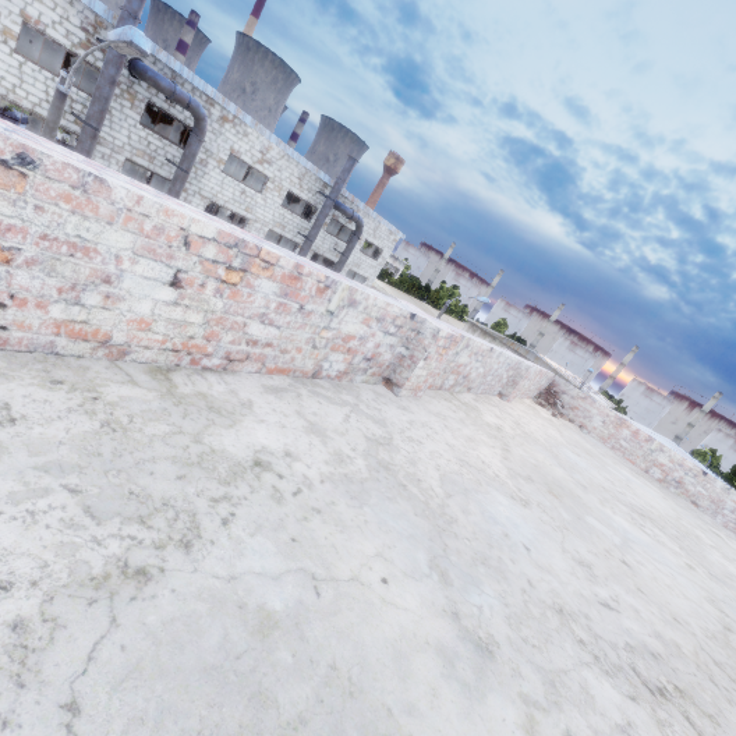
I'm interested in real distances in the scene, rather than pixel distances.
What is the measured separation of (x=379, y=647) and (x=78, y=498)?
1110 mm

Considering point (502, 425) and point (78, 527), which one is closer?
point (78, 527)

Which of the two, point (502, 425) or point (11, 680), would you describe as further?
point (502, 425)

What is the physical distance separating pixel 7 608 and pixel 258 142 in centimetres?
2647

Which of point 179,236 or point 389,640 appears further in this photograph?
point 179,236

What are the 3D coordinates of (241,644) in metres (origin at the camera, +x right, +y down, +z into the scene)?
(-0.36, 0.79, 1.22)

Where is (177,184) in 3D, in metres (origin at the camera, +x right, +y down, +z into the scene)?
(-8.72, -8.32, 20.80)

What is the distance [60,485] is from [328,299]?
2081 mm

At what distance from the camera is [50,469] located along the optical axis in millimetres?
1401

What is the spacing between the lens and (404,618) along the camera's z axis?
1.69 metres

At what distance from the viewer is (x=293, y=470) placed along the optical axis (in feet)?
7.21

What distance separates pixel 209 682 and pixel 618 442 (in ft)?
40.3

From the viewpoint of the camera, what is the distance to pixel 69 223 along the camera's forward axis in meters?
1.72

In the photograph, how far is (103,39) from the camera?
17.2 metres

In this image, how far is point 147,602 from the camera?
3.86 feet

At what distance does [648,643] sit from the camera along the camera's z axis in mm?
2677

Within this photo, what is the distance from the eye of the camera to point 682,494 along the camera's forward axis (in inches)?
415

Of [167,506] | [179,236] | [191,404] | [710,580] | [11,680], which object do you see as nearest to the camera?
[11,680]

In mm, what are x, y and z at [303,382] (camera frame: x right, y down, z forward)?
(-494, 119, 3382)

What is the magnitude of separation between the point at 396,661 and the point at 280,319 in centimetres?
205

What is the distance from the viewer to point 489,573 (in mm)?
2364

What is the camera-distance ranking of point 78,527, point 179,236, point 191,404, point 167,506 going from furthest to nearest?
point 191,404 → point 179,236 → point 167,506 → point 78,527

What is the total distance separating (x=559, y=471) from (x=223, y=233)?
5026 millimetres
